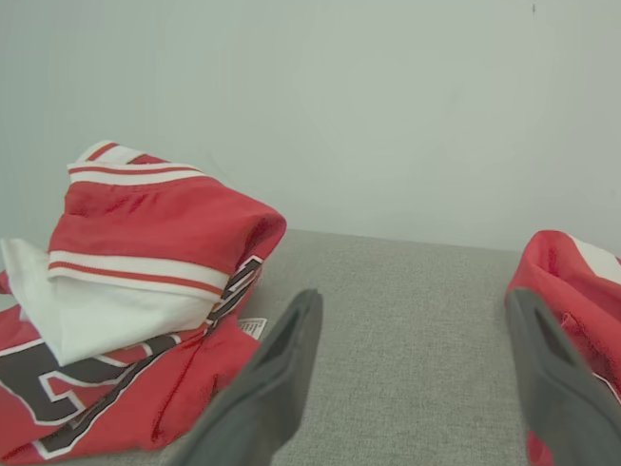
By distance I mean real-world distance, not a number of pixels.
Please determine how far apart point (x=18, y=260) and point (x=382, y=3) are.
48.0 cm or so.
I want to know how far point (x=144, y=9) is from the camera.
Close to 64.3 cm.
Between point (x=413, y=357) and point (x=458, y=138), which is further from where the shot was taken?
The more distant is point (x=458, y=138).
